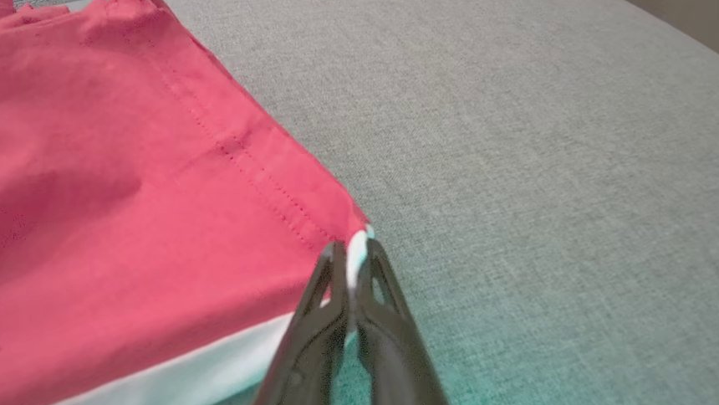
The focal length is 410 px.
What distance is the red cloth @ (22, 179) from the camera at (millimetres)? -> Close to 138 millimetres.
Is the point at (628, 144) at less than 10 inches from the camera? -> yes
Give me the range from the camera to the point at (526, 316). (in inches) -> Around 5.0 inches.
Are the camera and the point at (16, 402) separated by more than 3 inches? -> yes
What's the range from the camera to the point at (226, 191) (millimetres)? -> Around 148 millimetres.
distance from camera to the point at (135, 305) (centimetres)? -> Roughly 11.6 centimetres.
